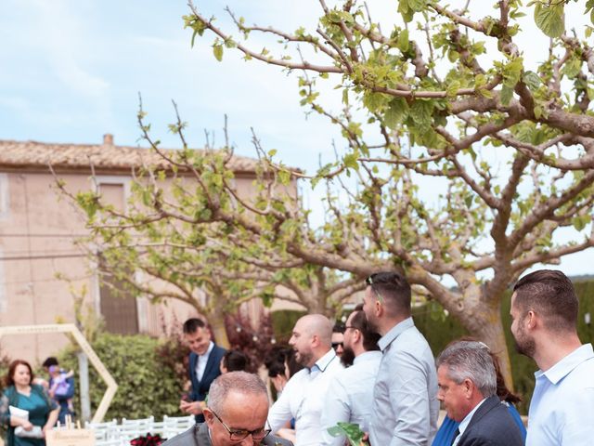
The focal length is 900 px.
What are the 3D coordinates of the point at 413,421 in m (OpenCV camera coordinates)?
(0.59, 1.01, 4.57)

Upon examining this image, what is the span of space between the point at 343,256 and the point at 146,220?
2.14 m

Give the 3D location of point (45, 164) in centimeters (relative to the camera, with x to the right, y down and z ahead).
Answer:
(-724, -167, 2583)

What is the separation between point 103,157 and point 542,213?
856 inches

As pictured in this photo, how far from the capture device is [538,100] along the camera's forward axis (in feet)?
16.5

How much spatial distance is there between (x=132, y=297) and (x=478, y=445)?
23.7 metres

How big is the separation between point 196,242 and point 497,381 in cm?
624

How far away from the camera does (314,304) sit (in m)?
15.2

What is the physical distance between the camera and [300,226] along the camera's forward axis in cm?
949

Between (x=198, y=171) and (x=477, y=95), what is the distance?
4.81 meters

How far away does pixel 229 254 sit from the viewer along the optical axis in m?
12.1

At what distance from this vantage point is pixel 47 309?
2550 cm

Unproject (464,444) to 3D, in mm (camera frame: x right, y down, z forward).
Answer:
(720, 952, 3865)

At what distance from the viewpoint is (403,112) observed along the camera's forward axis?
15.8 feet

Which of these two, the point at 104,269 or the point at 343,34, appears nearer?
the point at 343,34

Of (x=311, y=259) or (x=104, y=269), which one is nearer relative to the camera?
(x=311, y=259)

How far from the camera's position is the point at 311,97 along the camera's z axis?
282 inches

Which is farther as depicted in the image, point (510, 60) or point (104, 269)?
point (104, 269)

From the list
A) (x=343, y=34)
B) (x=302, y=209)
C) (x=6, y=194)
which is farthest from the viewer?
(x=6, y=194)

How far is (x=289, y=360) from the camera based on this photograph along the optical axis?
694cm

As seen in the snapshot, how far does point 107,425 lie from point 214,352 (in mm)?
1454

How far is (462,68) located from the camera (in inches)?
222

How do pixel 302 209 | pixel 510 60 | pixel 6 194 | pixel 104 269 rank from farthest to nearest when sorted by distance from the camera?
pixel 6 194 → pixel 104 269 → pixel 302 209 → pixel 510 60
